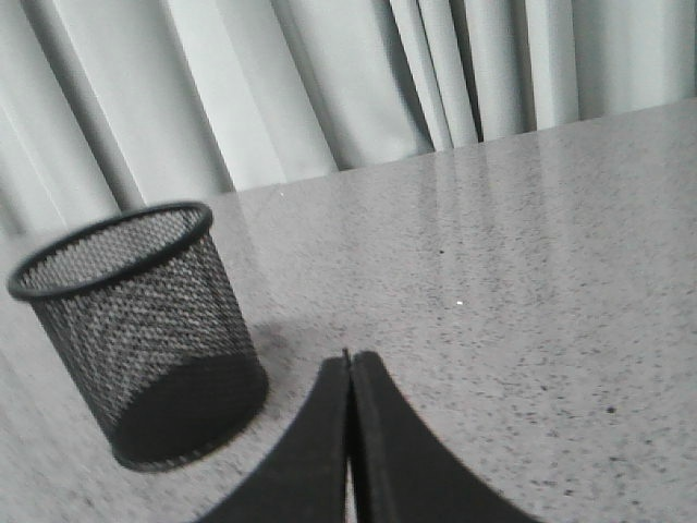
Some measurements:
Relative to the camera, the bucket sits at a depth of 0.219m.
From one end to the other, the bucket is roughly 0.126m.
